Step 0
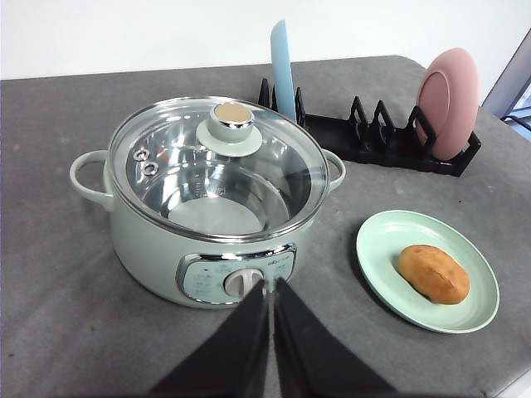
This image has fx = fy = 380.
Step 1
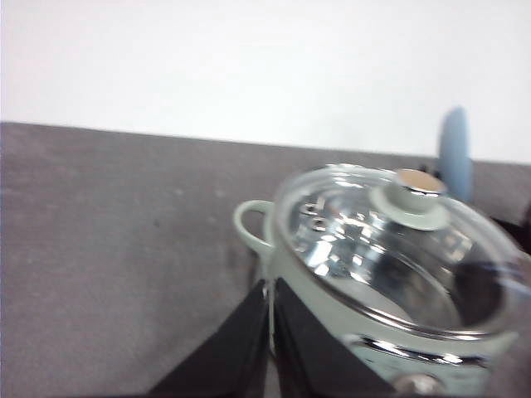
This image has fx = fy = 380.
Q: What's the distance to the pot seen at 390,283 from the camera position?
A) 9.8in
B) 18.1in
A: B
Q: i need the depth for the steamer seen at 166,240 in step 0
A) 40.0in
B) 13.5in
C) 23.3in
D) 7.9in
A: B
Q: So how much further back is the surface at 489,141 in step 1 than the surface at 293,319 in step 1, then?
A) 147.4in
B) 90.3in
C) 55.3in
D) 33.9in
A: D
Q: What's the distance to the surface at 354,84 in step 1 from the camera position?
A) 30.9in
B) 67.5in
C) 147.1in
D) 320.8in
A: A
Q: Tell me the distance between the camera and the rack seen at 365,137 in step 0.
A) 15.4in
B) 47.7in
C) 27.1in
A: C
